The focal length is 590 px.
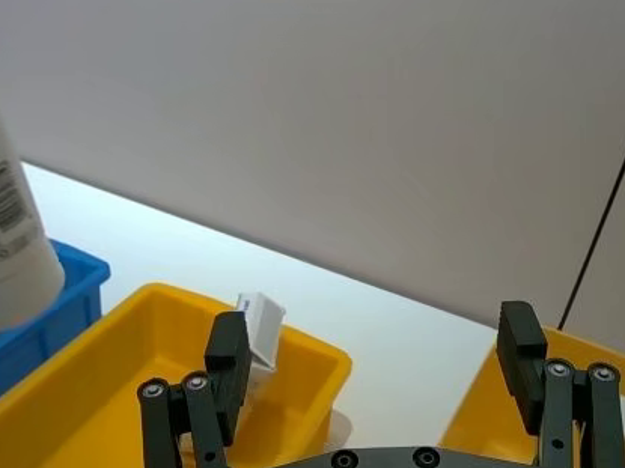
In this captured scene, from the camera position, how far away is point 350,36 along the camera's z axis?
0.532m

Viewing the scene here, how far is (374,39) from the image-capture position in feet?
1.716

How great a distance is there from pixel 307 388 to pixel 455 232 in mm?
228

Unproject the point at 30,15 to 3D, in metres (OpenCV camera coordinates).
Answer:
(-0.309, -0.241, 0.669)

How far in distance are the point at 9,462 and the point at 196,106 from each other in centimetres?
38.6

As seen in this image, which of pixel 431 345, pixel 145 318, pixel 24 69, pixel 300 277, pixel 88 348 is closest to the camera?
pixel 88 348

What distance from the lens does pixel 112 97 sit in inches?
26.78

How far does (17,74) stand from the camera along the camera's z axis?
2.361 ft

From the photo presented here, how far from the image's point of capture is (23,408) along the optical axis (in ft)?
1.268

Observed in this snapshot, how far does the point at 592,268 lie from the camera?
1.763ft

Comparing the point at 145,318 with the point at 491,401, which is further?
the point at 145,318

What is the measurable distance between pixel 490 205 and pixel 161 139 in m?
0.370

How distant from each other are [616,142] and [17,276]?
1.465 feet

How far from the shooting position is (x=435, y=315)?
0.602 m

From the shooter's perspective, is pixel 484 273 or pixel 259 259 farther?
pixel 259 259

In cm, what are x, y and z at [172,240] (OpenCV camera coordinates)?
(-15.4, 0.7, 66.5)

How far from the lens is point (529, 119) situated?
0.497 metres

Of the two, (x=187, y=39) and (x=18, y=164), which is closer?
(x=18, y=164)

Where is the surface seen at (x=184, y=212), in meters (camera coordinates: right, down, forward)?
(-0.151, -0.025, 0.717)

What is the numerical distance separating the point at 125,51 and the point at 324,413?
453 millimetres

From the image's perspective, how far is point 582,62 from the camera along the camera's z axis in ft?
1.502

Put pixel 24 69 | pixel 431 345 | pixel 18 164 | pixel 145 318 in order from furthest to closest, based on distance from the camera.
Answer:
pixel 24 69 > pixel 431 345 > pixel 145 318 > pixel 18 164

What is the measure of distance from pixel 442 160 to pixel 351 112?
98 millimetres
